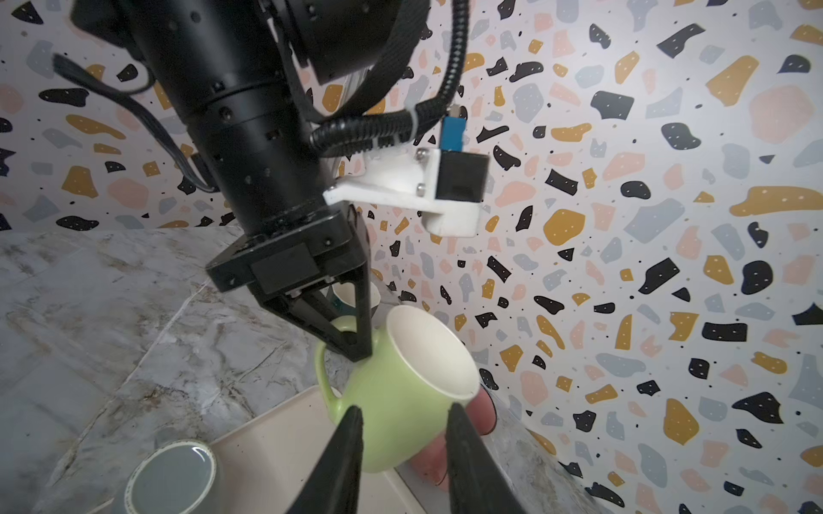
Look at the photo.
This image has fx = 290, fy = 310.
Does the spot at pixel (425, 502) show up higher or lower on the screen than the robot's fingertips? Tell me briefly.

In the image, the spot at pixel (425, 502) appears lower than the robot's fingertips.

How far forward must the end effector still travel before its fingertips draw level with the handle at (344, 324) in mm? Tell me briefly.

Something like 96mm.

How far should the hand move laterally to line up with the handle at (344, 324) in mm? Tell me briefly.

About 39mm to the left.

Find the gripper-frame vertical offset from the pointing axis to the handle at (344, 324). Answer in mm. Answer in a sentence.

Go 42mm down.

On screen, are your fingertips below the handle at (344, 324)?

Yes.

